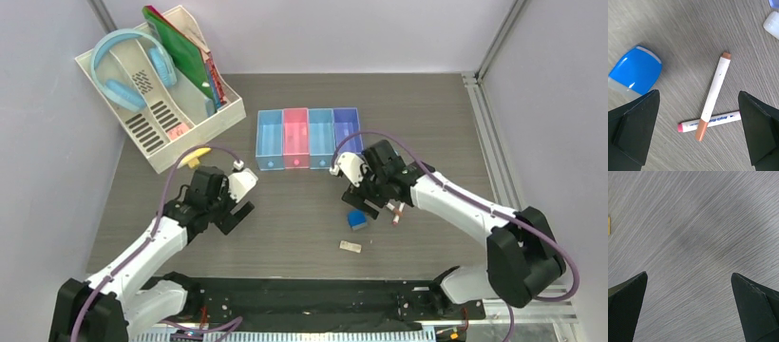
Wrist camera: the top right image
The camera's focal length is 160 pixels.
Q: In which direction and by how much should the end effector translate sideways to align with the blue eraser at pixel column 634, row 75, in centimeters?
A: 6.5 cm to the left
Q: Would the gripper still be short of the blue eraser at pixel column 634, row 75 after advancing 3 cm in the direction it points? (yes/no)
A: no
